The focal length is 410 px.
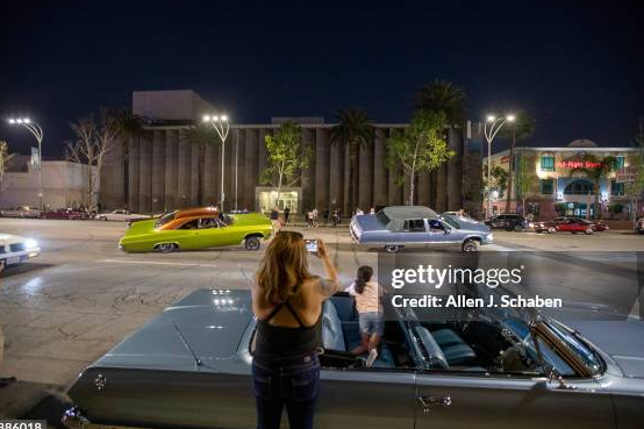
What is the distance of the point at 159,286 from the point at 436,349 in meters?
7.35

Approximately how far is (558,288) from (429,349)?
9.92 feet

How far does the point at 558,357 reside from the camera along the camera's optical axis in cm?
289

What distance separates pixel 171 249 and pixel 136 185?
47367mm

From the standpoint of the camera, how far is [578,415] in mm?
2619

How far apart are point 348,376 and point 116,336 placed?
434 cm

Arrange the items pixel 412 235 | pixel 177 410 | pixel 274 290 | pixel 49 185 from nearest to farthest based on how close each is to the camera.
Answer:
pixel 274 290
pixel 177 410
pixel 412 235
pixel 49 185

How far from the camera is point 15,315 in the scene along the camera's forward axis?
673cm

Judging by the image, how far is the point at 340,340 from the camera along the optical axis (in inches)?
141

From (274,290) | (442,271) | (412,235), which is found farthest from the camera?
(412,235)

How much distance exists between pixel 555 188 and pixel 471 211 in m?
11.6

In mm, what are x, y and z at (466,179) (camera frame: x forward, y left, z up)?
(52585, -18317, 4439)

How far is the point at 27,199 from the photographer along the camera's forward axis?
51671 mm

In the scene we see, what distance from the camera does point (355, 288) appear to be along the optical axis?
4.37 meters

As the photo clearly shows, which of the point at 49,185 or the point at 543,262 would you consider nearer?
the point at 543,262

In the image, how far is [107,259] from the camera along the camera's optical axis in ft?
41.8

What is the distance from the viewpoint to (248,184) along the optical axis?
54.7 meters

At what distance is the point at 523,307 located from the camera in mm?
3241

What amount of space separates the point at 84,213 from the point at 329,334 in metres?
44.9

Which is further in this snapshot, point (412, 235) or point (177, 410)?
point (412, 235)

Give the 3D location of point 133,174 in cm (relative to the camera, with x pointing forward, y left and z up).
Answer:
(5674, 2626, 551)

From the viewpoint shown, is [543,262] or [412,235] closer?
[543,262]

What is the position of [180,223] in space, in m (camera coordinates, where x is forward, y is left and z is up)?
(14.33, 4.94, -0.32)
